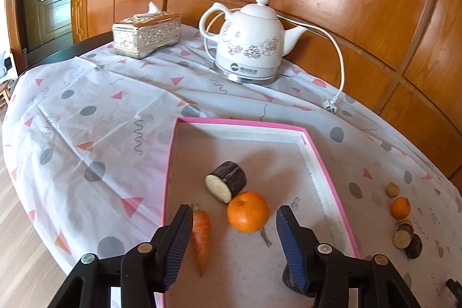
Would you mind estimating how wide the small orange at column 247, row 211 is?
Approx. 3.8 cm
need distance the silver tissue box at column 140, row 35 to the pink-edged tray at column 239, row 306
Approx. 53.7 cm
